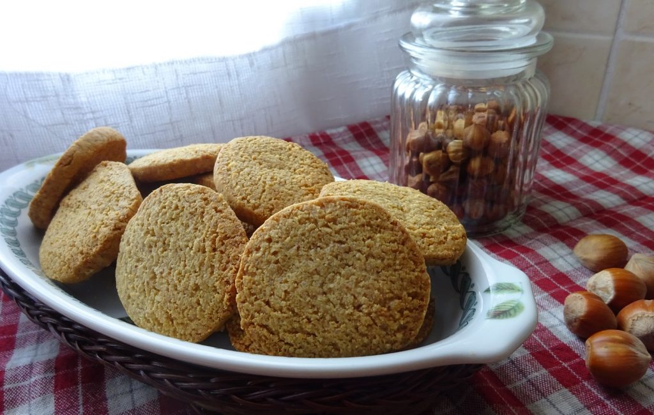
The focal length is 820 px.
The cookie with cracked surface at <331, 281>: how wide (centimeters)? I'd estimate 7.1 cm.
Can you tell how far the ribbed glass jar body is from the camera (centimeters)? The camera is 43.4 cm from the ribbed glass jar body.
In this picture, how far from the camera is the stack of cookies (centimeters)? Looks like 30.8 cm.
I'm curious how wide the hazelnut cluster at <467, 160> is. In centimeters, please. Probably around 6.7 cm.
Does the hazelnut cluster at <467, 160> or the cookie with cracked surface at <331, 281> sit farther from the camera? The hazelnut cluster sits farther back.
How wide does the hand have to open to take the ribbed glass jar body (centimeters)? About 9.8 cm across.
